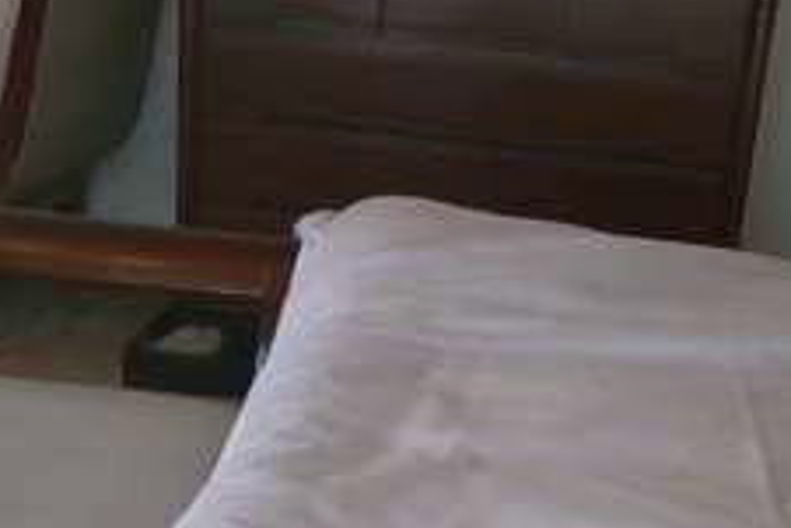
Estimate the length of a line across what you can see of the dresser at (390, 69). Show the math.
True size ≈ 110.8 cm
Endpoints: (182, 63), (760, 80)
Apparent size = √((760 − 182)² + (80 − 63)²) = 578 px
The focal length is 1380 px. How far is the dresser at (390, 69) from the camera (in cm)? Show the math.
Distance = focal length × true size / apparent size = 1380 × 110.8 / 578 = 264.5 cm
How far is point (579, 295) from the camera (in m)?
1.07
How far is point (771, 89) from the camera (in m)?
3.09
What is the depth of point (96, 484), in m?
1.07
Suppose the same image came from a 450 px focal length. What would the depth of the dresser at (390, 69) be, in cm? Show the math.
Distance = focal length × true size / apparent size = 450 × 110.8 / 578 = 86.3 cm
